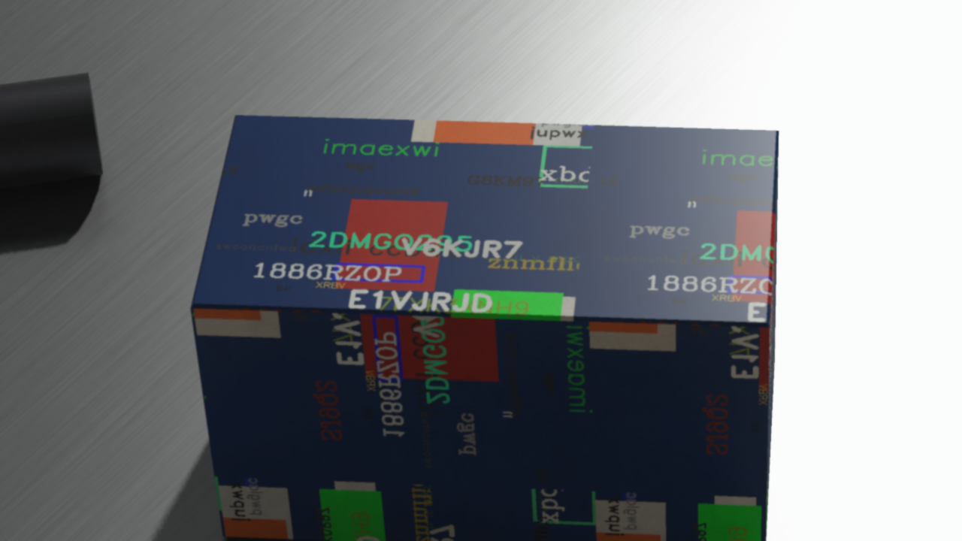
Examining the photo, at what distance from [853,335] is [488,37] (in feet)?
0.50

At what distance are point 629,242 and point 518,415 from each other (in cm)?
4.6

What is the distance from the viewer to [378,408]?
763mm

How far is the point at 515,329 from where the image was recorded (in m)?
0.74

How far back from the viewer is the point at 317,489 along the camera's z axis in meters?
0.78

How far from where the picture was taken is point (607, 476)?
0.77 metres

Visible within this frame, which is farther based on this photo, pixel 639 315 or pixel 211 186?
pixel 211 186

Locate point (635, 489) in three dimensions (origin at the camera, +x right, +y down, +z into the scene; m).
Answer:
(0.035, 0.050, 0.773)

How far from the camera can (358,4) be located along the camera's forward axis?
0.94 meters

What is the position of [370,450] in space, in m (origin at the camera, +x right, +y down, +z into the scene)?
(-0.025, 0.041, 0.773)

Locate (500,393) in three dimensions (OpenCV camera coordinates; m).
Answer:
(0.004, 0.027, 0.756)

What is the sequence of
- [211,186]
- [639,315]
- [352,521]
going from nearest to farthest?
[639,315] < [352,521] < [211,186]

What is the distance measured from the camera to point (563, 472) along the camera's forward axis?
77.2cm

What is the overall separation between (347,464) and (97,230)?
136mm

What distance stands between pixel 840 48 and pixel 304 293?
0.23 m

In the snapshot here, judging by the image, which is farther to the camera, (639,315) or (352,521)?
(352,521)

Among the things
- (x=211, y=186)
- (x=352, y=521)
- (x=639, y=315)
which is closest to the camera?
(x=639, y=315)

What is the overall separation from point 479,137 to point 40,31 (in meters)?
0.20

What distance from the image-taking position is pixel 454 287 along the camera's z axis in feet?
2.45

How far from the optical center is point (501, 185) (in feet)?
2.53

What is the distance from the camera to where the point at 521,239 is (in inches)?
29.85

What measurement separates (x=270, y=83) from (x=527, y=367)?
19.8 cm
